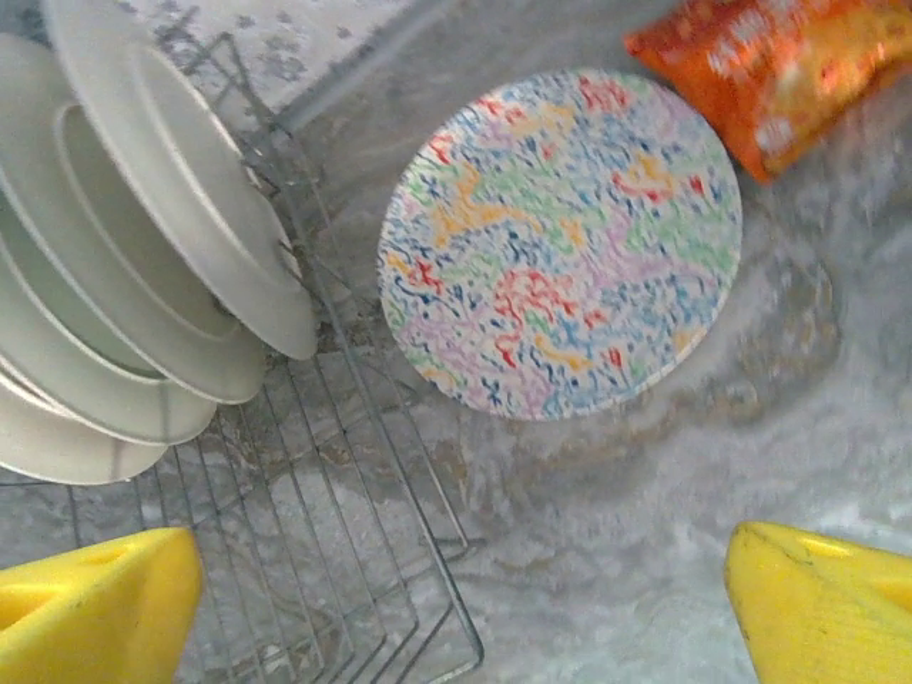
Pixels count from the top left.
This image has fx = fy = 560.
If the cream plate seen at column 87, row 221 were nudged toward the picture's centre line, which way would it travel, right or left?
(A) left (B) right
(B)

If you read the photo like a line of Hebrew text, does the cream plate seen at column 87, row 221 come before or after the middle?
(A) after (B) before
(A)

